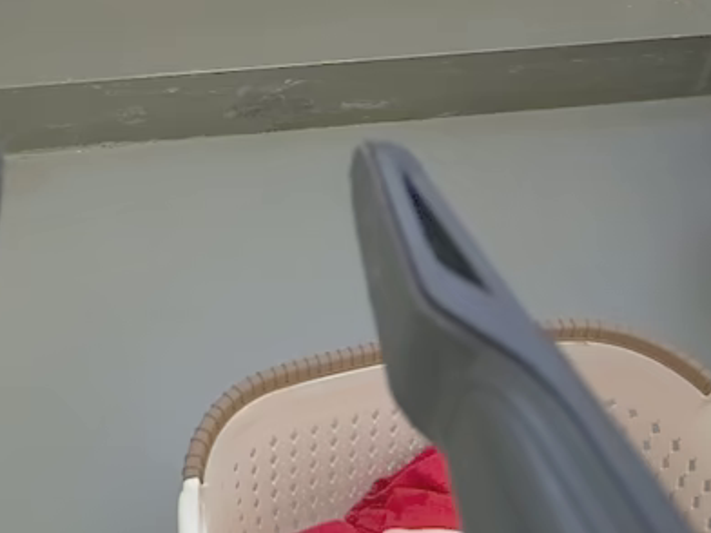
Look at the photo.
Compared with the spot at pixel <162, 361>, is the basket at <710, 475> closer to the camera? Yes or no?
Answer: Yes
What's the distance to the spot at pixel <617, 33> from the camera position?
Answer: The distance between the lens and the spot at pixel <617, 33> is 87.8 cm.
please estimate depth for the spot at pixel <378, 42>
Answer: The camera sees the spot at pixel <378, 42> at a depth of 84.0 cm.
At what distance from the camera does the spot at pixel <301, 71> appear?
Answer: Looking through the camera, the spot at pixel <301, 71> is about 80.4 cm away.
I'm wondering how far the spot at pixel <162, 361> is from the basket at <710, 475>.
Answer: The spot at pixel <162, 361> lies at a distance from the basket at <710, 475> of about 34.4 cm.
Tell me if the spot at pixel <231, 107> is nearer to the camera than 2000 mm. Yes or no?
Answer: Yes
